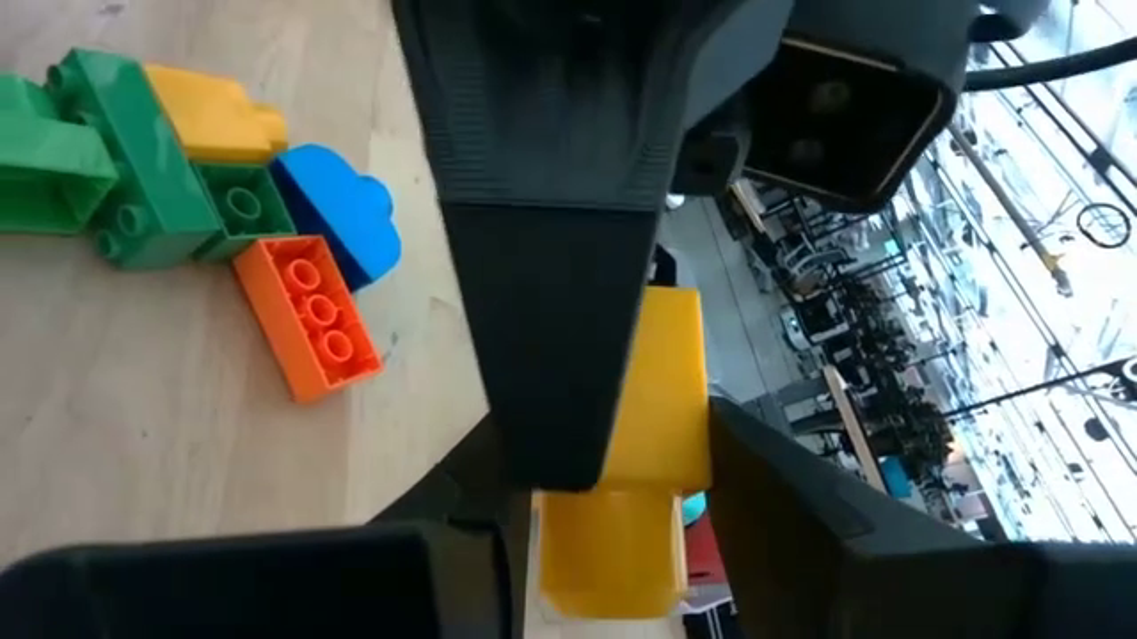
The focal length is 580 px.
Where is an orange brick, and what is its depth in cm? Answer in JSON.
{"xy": [311, 316], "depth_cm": 22.2}
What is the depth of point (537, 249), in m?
0.066
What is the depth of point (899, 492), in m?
2.296
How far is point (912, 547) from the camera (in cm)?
5.6
